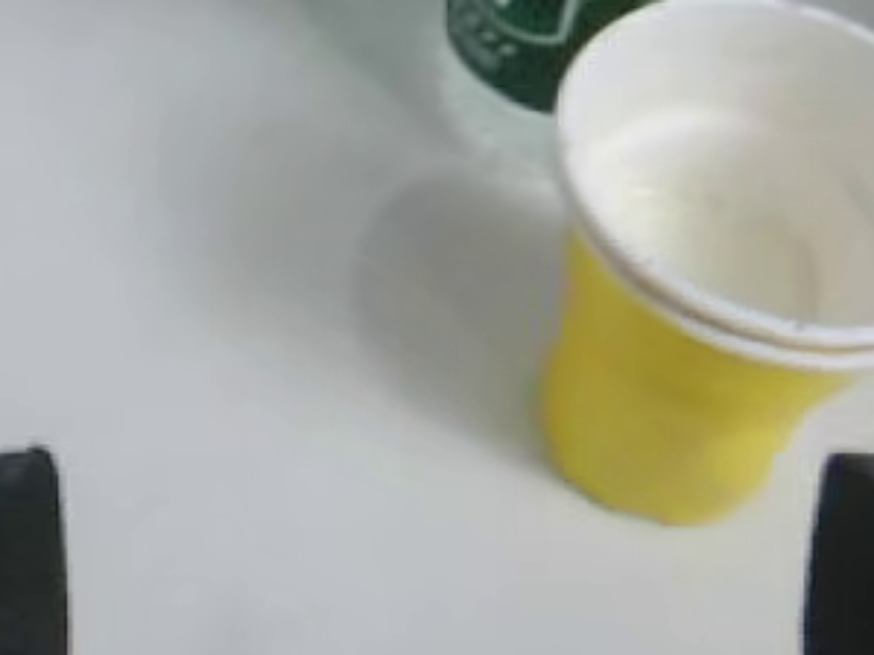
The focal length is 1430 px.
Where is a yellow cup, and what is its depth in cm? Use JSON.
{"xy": [749, 250], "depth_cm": 26.0}
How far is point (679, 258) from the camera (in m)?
0.256
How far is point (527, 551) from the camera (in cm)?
26.8
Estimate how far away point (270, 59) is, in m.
0.347
